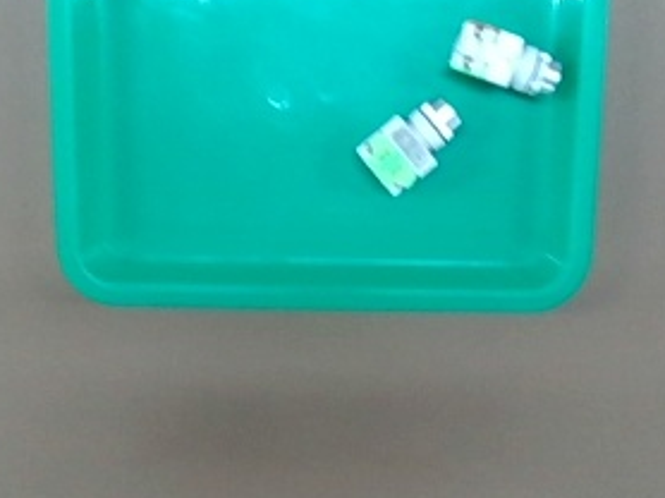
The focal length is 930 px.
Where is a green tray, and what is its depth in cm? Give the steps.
Position in the image: (247, 17)
Endpoints: (53, 83), (601, 92)
Size in the image = √((601 - 53)² + (92 - 83)²) = 548 px
Physical size ≈ 32.9 cm
Distance = focal length · physical size / size in the image = 930 · 32.9 / 548 = 55.8 cm
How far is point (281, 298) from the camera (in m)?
0.580
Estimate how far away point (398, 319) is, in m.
0.611
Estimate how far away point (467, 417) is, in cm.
62.3
